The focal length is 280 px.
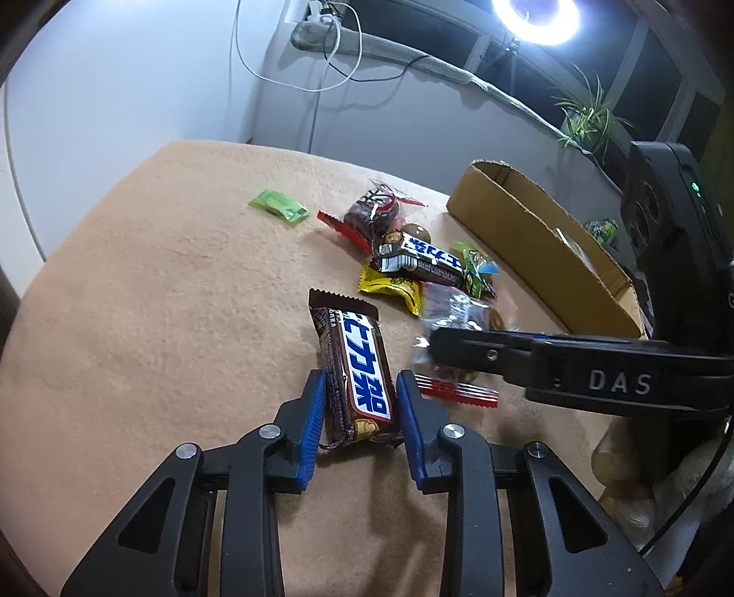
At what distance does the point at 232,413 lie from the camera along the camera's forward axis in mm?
106

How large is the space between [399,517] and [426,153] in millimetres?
740

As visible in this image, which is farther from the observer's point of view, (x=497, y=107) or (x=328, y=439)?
(x=497, y=107)

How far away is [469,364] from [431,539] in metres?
0.085

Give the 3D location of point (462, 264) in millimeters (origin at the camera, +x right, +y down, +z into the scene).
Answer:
(77, -32, 207)

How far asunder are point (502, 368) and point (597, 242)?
35.1 cm

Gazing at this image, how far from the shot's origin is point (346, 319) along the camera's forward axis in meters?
0.126

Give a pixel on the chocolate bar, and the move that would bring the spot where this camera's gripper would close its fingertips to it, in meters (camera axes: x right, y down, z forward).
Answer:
[355,367], offset (-0.002, -0.010, -0.018)

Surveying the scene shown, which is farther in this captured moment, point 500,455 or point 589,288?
point 589,288

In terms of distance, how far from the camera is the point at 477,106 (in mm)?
526

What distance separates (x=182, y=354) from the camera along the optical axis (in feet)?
0.370

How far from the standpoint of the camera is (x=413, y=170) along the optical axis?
0.677 metres

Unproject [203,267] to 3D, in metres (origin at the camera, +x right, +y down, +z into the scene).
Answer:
(-0.094, -0.022, 0.147)

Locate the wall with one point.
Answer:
(137, 82)

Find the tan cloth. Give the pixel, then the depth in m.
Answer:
[160, 299], 0.125 m

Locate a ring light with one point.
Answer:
(534, 18)

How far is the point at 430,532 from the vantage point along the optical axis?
0.094m

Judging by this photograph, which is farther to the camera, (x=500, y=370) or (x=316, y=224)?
(x=316, y=224)

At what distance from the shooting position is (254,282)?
15.3 cm

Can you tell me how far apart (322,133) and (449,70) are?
1.152 feet

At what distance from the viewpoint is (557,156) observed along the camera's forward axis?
59.3 centimetres
